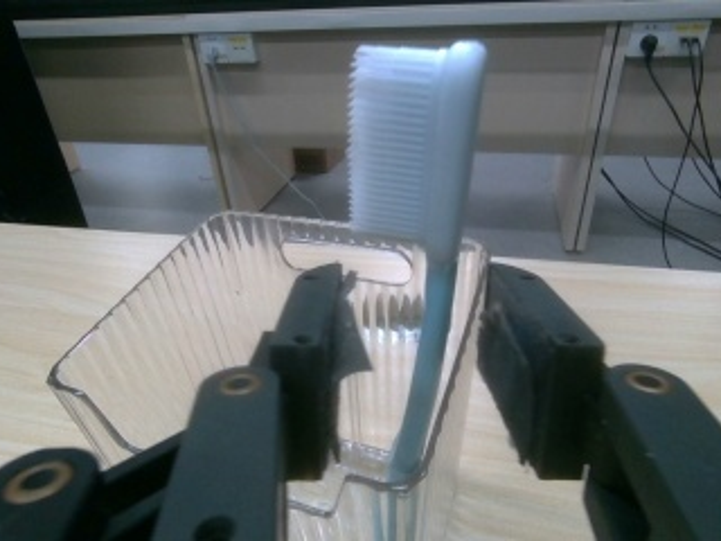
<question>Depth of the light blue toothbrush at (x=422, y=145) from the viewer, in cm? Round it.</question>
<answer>7</answer>
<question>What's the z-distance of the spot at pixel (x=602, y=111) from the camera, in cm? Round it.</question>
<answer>133</answer>
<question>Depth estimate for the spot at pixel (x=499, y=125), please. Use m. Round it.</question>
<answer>1.44</answer>
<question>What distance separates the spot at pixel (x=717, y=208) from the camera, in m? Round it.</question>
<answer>1.78</answer>
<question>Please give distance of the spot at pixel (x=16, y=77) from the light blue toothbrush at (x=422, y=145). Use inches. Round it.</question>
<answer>55</answer>
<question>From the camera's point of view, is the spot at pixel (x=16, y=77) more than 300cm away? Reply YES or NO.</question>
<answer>NO</answer>
